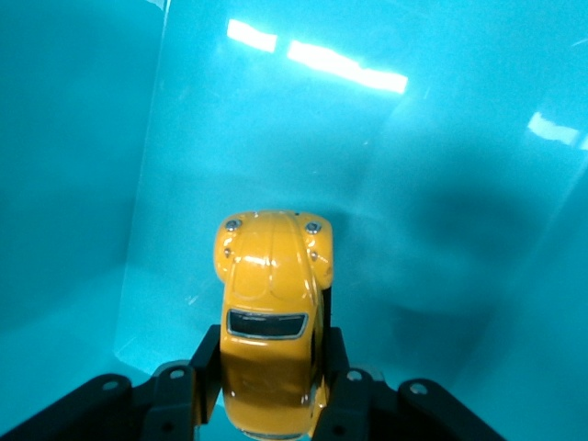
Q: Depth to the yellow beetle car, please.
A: 129 mm
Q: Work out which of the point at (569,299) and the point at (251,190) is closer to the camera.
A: The point at (569,299)
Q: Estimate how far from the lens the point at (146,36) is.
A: 176 mm
